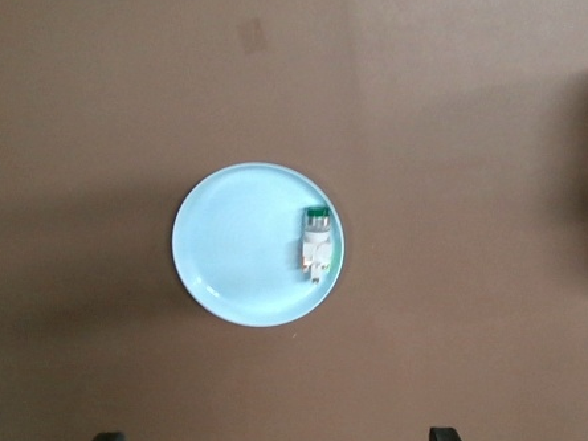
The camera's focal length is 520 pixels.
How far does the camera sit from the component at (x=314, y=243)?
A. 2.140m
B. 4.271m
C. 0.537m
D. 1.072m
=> C. 0.537m
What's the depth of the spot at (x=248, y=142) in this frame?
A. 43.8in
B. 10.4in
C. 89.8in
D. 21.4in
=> D. 21.4in
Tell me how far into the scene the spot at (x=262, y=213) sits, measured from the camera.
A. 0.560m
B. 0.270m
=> A. 0.560m
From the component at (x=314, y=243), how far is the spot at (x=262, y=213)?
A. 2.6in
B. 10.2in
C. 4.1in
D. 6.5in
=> A. 2.6in
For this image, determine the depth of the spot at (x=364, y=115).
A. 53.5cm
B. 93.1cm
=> A. 53.5cm
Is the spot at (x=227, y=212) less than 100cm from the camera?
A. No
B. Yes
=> B. Yes
